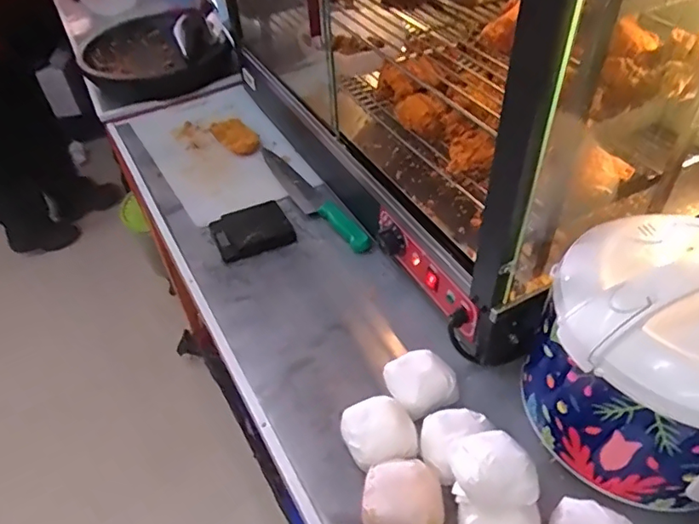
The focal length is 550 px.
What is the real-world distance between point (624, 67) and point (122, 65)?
1180mm

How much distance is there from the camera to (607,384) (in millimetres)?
499

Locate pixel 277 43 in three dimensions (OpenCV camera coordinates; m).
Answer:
(-0.167, -0.509, 1.276)

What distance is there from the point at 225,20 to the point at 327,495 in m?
1.170

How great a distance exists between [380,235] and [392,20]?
1.525 feet

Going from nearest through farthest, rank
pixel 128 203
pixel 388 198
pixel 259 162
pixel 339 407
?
1. pixel 339 407
2. pixel 388 198
3. pixel 259 162
4. pixel 128 203

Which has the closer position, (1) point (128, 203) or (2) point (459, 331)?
(2) point (459, 331)

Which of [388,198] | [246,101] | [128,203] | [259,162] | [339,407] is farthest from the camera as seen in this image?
[128,203]

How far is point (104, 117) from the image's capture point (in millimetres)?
1267

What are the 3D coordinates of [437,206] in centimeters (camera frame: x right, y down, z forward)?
(12.5, -7.9, 77.7)

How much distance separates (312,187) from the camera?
1017mm

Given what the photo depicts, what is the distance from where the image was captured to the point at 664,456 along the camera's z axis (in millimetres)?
503

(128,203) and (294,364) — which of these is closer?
(294,364)

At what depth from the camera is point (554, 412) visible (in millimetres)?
579

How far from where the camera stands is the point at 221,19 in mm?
1346

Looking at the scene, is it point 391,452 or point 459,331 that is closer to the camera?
point 391,452

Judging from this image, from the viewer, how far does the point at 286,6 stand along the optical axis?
4.112 feet

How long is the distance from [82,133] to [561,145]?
2.600 m

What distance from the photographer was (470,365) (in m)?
0.736

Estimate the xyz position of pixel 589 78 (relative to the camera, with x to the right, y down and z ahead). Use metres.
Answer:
(0.221, -0.169, 0.503)

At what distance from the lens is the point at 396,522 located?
0.551 meters

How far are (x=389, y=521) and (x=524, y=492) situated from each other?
13.7 cm

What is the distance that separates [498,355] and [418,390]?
0.428 feet
